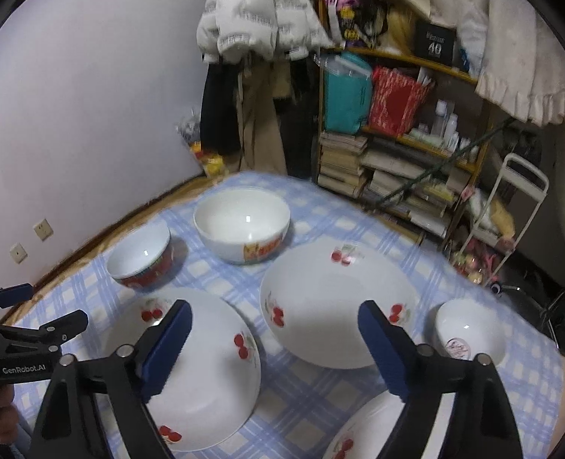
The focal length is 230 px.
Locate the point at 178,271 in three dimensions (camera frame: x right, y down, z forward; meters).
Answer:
(-0.150, 0.060, 0.307)

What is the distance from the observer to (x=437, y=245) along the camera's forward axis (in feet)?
2.90

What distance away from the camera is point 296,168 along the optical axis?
3.745 ft

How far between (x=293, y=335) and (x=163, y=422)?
0.589 ft

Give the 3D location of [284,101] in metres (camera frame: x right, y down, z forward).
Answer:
(0.011, -0.580, 0.933)

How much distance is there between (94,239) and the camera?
0.90 metres

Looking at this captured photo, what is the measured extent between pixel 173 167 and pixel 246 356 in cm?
114.7

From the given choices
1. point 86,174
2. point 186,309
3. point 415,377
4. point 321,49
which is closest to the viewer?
point 415,377

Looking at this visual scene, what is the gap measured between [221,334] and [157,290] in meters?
0.12

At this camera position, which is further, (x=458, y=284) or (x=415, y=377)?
(x=458, y=284)

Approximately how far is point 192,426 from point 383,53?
1.05 metres

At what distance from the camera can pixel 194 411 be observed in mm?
166

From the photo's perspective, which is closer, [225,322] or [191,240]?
[225,322]

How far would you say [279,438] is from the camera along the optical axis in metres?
0.16

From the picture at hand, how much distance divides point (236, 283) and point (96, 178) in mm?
1006

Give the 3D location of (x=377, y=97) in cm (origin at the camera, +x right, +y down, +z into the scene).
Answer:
(35.8, -49.6, 71.6)

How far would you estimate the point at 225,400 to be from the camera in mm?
177

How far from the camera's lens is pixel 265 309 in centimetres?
24.2

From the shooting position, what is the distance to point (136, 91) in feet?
2.50

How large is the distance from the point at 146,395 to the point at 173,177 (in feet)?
4.17

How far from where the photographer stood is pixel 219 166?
107.6 cm

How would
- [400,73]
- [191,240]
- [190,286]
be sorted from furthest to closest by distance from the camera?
[400,73], [191,240], [190,286]

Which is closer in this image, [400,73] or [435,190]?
[400,73]
